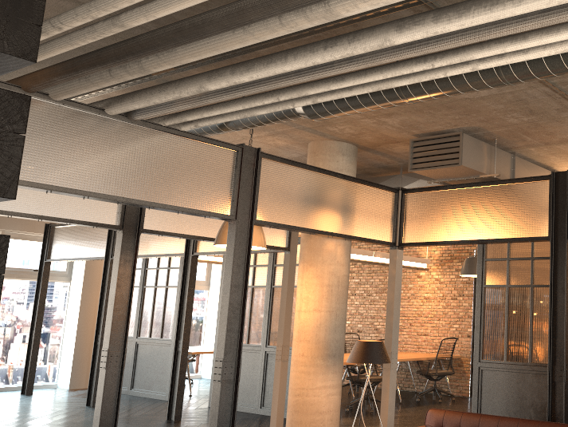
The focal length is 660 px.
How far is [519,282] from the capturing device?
6949 mm

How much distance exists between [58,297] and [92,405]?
3308 millimetres

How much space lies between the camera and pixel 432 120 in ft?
18.7

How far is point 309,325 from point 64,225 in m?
6.92

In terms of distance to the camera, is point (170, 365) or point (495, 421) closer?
point (495, 421)

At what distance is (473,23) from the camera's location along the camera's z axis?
285cm

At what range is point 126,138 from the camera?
5220mm

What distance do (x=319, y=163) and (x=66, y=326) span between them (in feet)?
27.1

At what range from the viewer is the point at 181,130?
5.44 meters

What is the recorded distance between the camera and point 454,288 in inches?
473

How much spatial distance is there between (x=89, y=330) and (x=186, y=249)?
4449 mm

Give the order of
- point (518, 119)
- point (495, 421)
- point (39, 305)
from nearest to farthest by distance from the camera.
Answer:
point (495, 421) < point (518, 119) < point (39, 305)

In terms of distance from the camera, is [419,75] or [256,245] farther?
[256,245]

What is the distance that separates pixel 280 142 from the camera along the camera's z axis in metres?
7.08

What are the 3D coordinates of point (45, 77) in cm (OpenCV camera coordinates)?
(-132, -80, 454)

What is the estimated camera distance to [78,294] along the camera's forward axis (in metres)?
13.5

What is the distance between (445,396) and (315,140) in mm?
6739

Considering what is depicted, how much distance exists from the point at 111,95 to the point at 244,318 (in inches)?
83.2

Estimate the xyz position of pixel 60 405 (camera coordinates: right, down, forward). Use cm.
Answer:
(-304, 276, 1111)

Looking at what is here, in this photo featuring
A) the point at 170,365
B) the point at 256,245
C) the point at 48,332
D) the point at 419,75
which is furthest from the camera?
the point at 48,332

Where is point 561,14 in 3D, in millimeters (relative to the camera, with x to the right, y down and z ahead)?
(1149, -862, 2650)

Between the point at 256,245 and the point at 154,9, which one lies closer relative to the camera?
the point at 154,9

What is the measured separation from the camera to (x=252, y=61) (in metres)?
3.93
